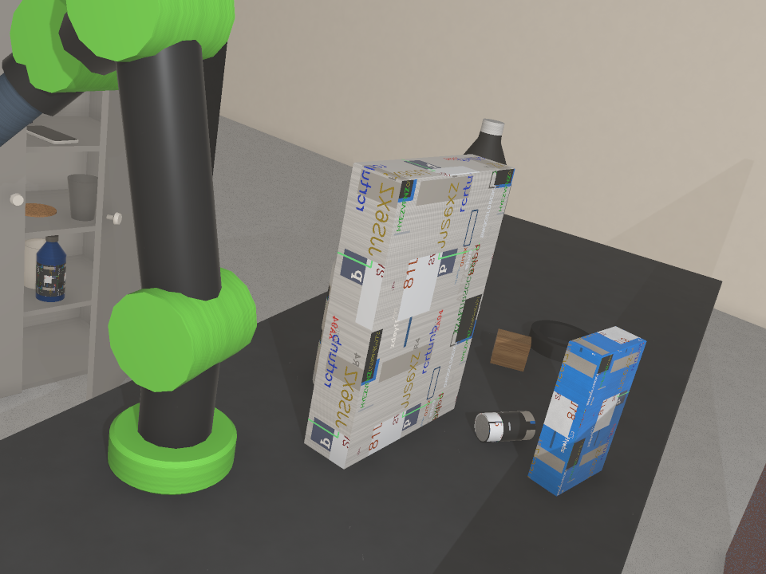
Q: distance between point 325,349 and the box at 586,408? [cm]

26.1 centimetres

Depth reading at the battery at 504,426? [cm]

83.4 centimetres

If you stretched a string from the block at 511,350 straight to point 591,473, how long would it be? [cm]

24.8 centimetres

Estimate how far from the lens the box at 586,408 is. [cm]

73.6 centimetres

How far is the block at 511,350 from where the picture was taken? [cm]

103.0 centimetres

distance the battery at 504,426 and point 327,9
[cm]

458.9 centimetres

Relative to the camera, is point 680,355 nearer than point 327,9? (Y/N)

Y

